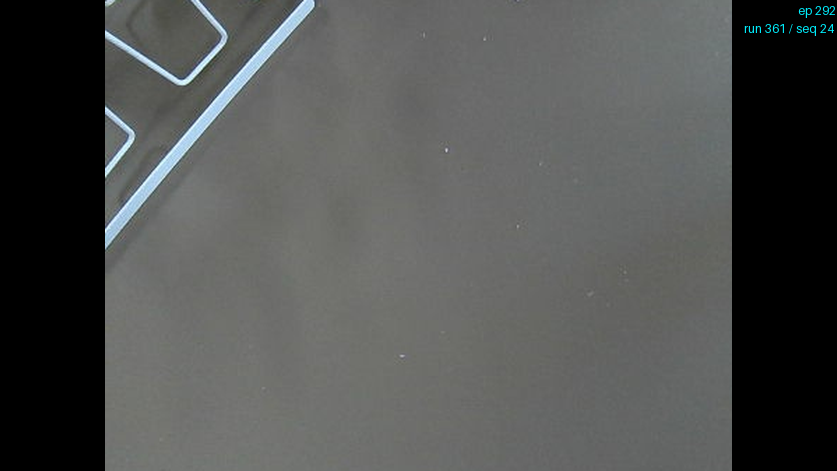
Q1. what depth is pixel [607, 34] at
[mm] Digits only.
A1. 438

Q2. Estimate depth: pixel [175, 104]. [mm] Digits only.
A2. 451

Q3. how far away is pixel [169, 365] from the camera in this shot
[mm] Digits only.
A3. 429

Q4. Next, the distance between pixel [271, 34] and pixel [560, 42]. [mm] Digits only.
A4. 197

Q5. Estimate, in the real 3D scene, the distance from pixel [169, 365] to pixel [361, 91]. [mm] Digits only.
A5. 224

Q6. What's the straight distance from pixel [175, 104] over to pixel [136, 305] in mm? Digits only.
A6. 140

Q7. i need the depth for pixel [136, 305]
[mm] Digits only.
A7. 436

